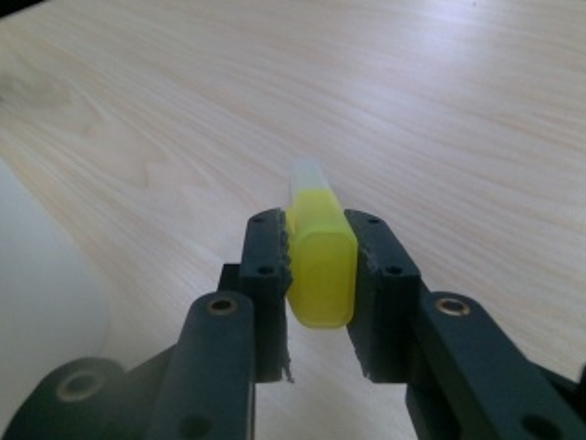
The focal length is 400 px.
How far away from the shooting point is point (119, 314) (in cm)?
17.5

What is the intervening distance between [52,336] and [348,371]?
0.357 ft

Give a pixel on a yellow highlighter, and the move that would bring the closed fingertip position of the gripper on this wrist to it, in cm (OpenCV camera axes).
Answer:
(317, 248), offset (0.1, 0.0, -2.5)

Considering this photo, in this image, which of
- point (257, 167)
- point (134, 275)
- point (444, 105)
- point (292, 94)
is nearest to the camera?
point (134, 275)

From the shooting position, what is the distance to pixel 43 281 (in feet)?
0.43

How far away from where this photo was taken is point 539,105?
250 mm

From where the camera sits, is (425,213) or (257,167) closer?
(425,213)

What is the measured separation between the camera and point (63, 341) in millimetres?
142

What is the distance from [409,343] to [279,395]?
8.7cm

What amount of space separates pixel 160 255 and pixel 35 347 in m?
0.07

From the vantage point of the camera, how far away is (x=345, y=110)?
0.857 feet

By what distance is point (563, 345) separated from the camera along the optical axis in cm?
15.3

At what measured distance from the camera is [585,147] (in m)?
0.22

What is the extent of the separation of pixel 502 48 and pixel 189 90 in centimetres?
23.4

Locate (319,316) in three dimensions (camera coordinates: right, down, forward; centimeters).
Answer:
(0.6, 2.2, 9.1)

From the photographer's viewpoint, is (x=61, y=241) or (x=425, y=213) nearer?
(x=61, y=241)

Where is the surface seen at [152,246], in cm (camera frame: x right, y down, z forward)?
(-7.1, 1.3, 19.9)

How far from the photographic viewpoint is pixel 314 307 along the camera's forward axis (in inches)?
3.55
